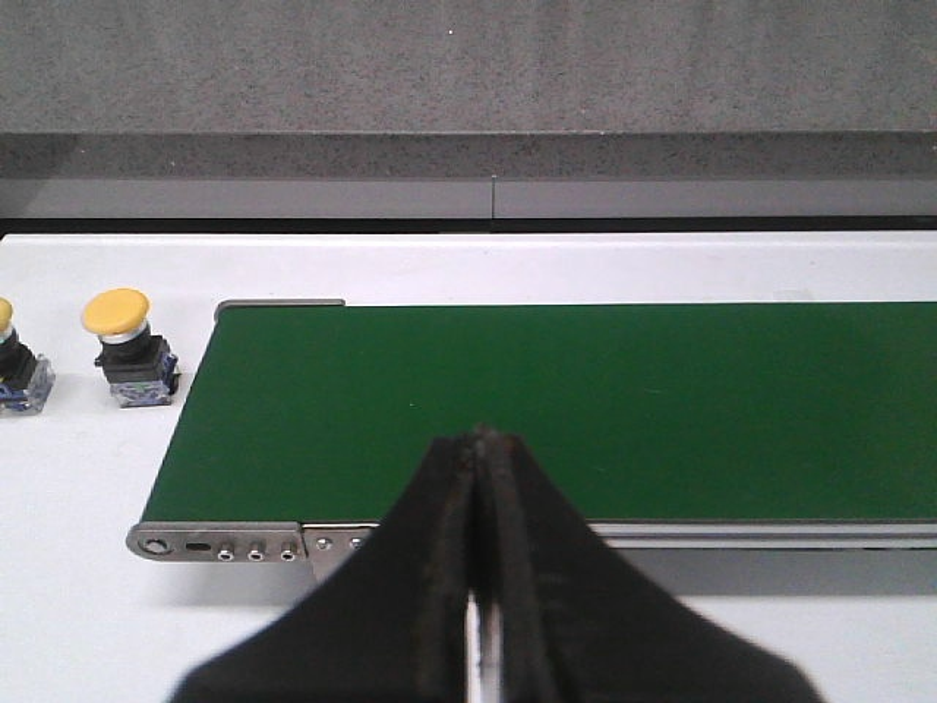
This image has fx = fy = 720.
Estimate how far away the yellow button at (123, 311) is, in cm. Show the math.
Physical size ≈ 3.6 cm
Opposite edges: (84, 311), (147, 311)
Size in pixels = 147 - 84 = 63 px
Distance = focal length * physical size / size in pixels = 720 * 3.6 / 63 = 41.1 cm
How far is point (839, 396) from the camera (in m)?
0.38
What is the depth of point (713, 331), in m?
0.42
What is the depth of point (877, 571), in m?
0.39
